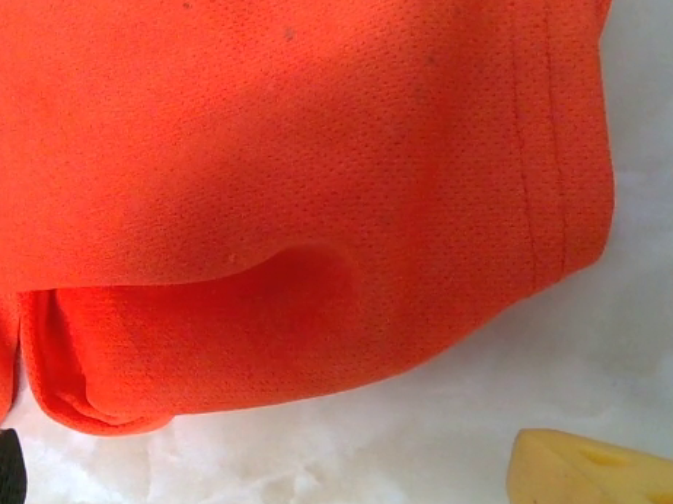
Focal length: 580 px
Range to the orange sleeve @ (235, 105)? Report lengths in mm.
104 millimeters

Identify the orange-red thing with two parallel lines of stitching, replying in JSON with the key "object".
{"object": "fabric garment"}

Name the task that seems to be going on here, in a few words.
Handling or folding clothing

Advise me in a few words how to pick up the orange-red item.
Pinch the edge gently, without pulling hard

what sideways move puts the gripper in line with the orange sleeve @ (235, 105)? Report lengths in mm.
left: 5 millimeters

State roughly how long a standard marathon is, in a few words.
About 42.2 kilometres

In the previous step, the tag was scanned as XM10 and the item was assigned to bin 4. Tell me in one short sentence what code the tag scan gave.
The tag scan gave the code XM10.

